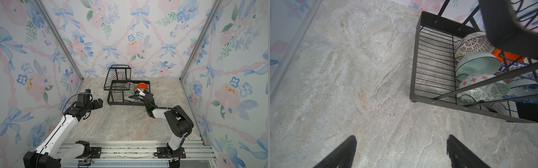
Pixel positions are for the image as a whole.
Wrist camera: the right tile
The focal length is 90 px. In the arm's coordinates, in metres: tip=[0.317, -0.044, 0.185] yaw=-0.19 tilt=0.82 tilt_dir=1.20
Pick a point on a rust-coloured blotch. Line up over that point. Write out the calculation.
Rust-coloured blotch: at (362, 98)
Going straight down, the gripper lands at: (388, 128)
Offset right in the image ≈ -0.075 m
Offset up in the image ≈ 0.073 m
Image right, in the arm's axes = (cos(yaw), sin(yaw)) = (cos(-0.19), sin(-0.19)) = (0.982, -0.189)
Image up, in the arm's axes = (-sin(yaw), cos(yaw)) = (0.189, 0.982)
Move = offset right · image right + offset up · image up = -0.075 · (0.982, -0.189) + 0.073 · (0.189, 0.982) = (-0.060, 0.086) m
Target = tip + move = (0.317, -0.044) + (-0.060, 0.086) = (0.257, 0.042) m
Distance to move = √((-0.060)² + 0.086²) = 0.105 m
Lined up before the move (within 0.02 m)? 0.105 ≥ 0.02, so no
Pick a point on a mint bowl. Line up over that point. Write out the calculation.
Mint bowl: at (477, 64)
Going straight down, the gripper lands at: (388, 128)
Offset right in the image ≈ 0.282 m
Offset up in the image ≈ 0.181 m
Image right, in the arm's axes = (cos(yaw), sin(yaw)) = (cos(-0.19), sin(-0.19)) = (0.982, -0.189)
Image up, in the arm's axes = (-sin(yaw), cos(yaw)) = (0.189, 0.982)
Move = offset right · image right + offset up · image up = 0.282 · (0.982, -0.189) + 0.181 · (0.189, 0.982) = (0.311, 0.124) m
Target = tip + move = (0.317, -0.044) + (0.311, 0.124) = (0.628, 0.080) m
Distance to move = √(0.311² + 0.124²) = 0.335 m
Lined up before the move (within 0.02 m)? 0.335 ≥ 0.02, so no
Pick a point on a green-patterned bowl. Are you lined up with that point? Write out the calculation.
Green-patterned bowl: at (484, 90)
Going straight down, the gripper lands at: (388, 128)
Offset right in the image ≈ 0.298 m
Offset up in the image ≈ 0.103 m
Image right, in the arm's axes = (cos(yaw), sin(yaw)) = (cos(-0.19), sin(-0.19)) = (0.982, -0.189)
Image up, in the arm's axes = (-sin(yaw), cos(yaw)) = (0.189, 0.982)
Move = offset right · image right + offset up · image up = 0.298 · (0.982, -0.189) + 0.103 · (0.189, 0.982) = (0.312, 0.045) m
Target = tip + move = (0.317, -0.044) + (0.312, 0.045) = (0.629, 0.001) m
Distance to move = √(0.312² + 0.045²) = 0.315 m
Lined up (within 0.02 m)? 0.315 ≥ 0.02, so no
